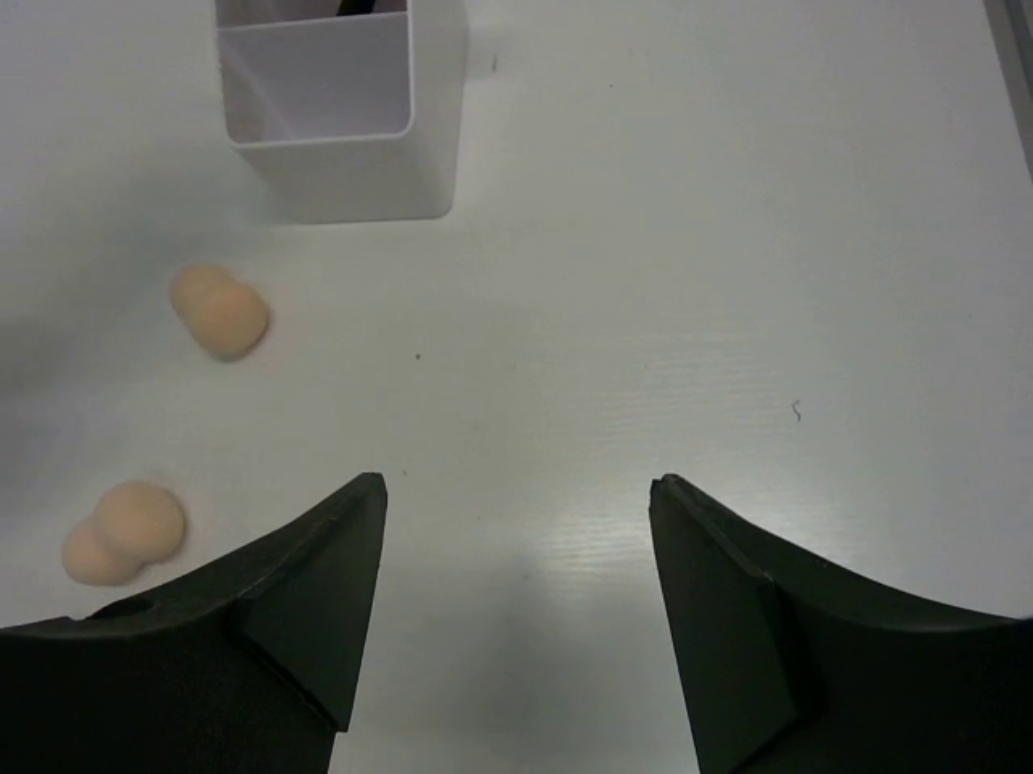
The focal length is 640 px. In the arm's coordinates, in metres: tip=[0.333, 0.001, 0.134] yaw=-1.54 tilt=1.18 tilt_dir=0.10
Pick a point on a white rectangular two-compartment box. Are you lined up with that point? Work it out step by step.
White rectangular two-compartment box: pixel (342, 105)
Where the gripper would land if lowered straight down: (573, 542)
Error right in the picture ≈ -0.111 m
Error up in the picture ≈ 0.222 m
Picture right, in the arm's axes = (cos(yaw), sin(yaw)) = (cos(-1.54), sin(-1.54)) = (0.031, -1.000)
Picture up, in the arm's axes = (-sin(yaw), cos(yaw)) = (1.000, 0.031)
Move = error right · picture right + error up · picture up = -0.111 · (0.031, -1.000) + 0.222 · (1.000, 0.031) = (0.219, 0.118) m
New position = tip + move = (0.333, 0.001) + (0.219, 0.118) = (0.552, 0.119) m
Distance to move = √(0.219² + 0.118²) = 0.249 m
Lined up (within 0.02 m)? 0.249 ≥ 0.02, so no
